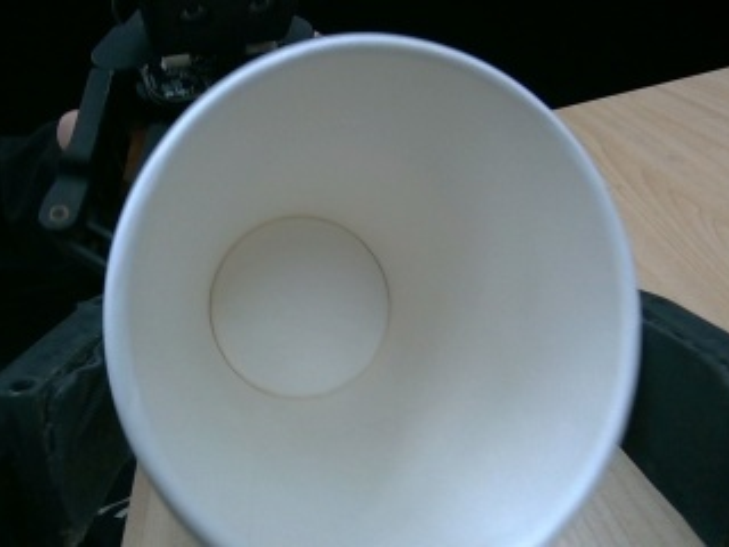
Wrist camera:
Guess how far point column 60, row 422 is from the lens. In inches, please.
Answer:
Around 2.3 in
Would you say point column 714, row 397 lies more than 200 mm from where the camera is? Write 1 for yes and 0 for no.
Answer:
0
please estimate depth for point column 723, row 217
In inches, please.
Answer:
Around 12.9 in
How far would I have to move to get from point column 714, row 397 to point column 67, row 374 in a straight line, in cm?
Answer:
Around 8.4 cm
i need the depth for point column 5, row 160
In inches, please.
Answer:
Around 10.1 in
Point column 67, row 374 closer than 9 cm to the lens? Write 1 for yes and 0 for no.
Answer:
1
